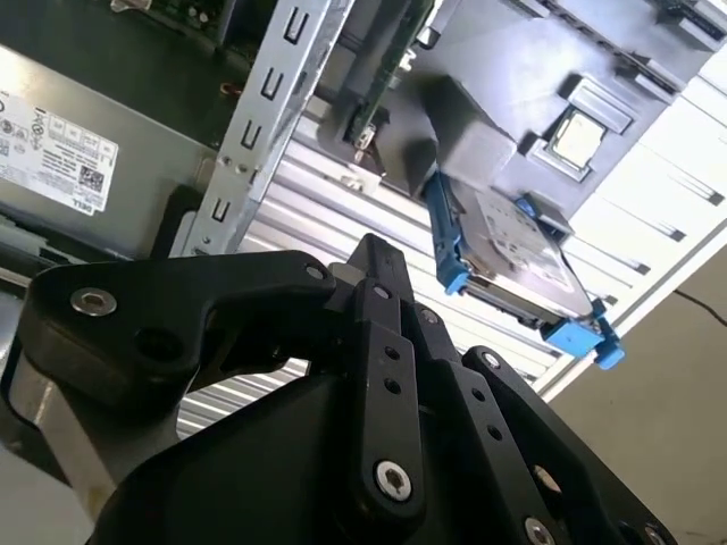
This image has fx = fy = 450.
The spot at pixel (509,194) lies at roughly 36.3 centimeters from the camera.
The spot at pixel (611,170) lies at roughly 35.2 centimeters from the camera.
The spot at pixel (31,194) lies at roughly 21.2 centimeters from the camera.
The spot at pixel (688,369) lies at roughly 157.0 centimeters from the camera.
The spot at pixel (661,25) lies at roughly 29.5 centimeters from the camera.
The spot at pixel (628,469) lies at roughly 189.6 centimeters from the camera.
